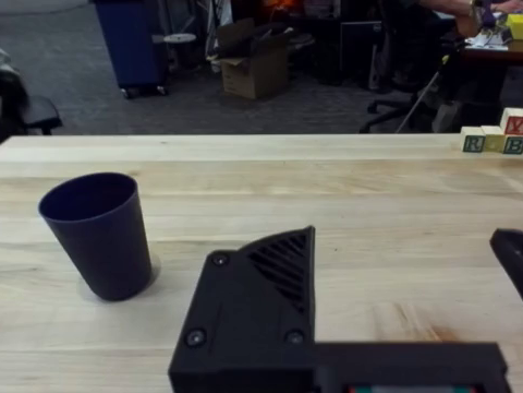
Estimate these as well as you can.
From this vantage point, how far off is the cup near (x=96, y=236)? 31.6 cm
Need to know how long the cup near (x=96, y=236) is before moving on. 11.9 cm
